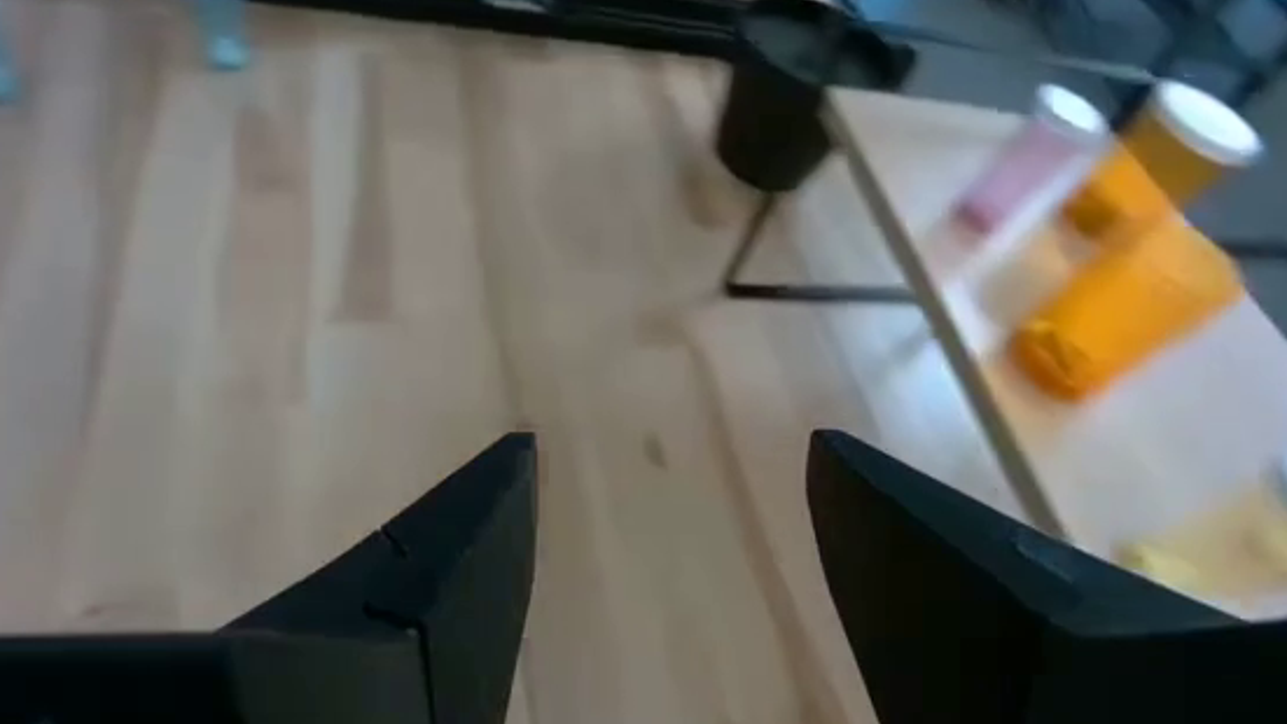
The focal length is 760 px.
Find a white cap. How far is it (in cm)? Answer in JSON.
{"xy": [1201, 122], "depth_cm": 31.5}
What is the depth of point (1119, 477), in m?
0.271
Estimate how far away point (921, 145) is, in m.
0.368
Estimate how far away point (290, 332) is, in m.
0.382
